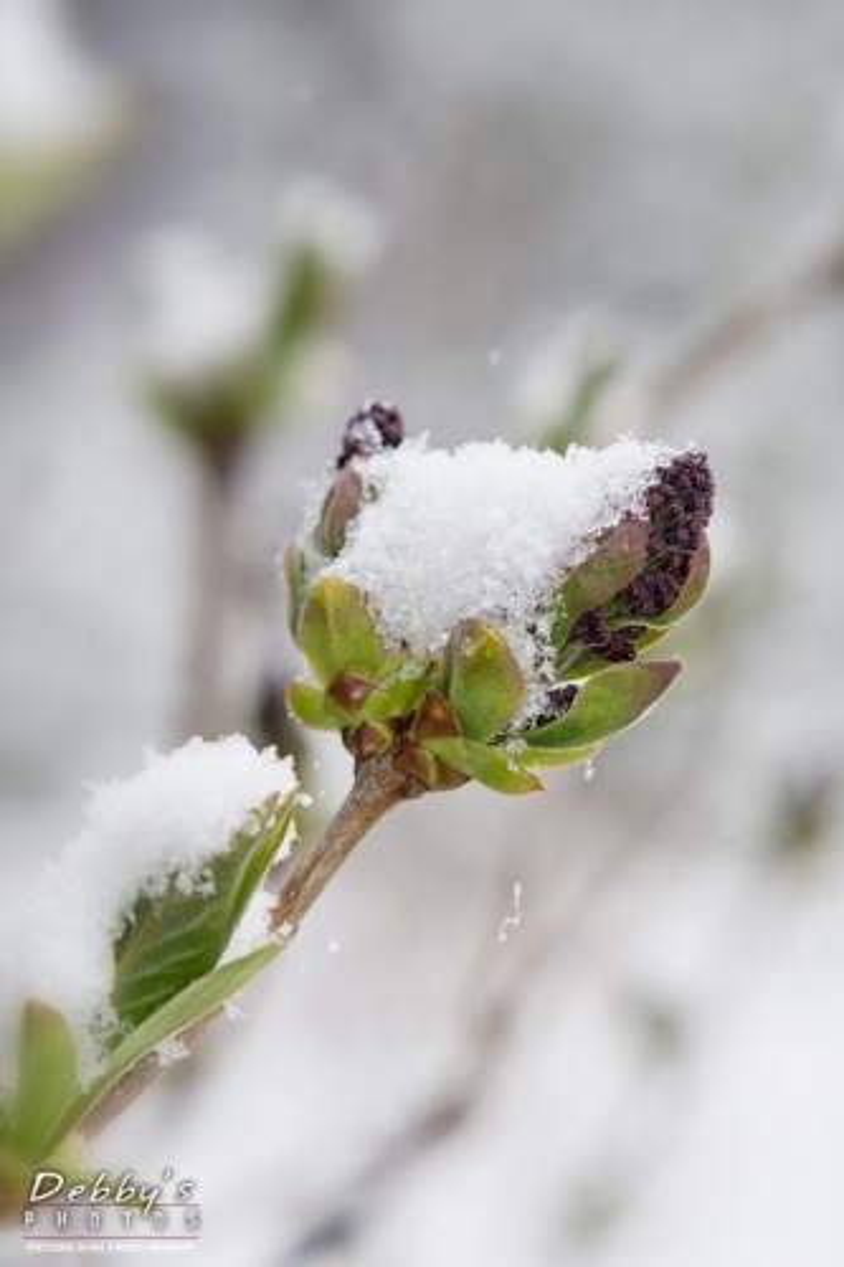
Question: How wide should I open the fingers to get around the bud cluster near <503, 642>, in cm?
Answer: About 2.7 cm.

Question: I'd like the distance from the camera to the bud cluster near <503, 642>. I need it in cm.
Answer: It's 13.4 cm away.

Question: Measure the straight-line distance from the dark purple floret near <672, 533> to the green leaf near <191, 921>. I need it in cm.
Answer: 4.0 cm

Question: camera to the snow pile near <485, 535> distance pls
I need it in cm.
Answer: Somewhere near 14.8 cm.

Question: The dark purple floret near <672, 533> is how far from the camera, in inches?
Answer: Close to 5.3 in.

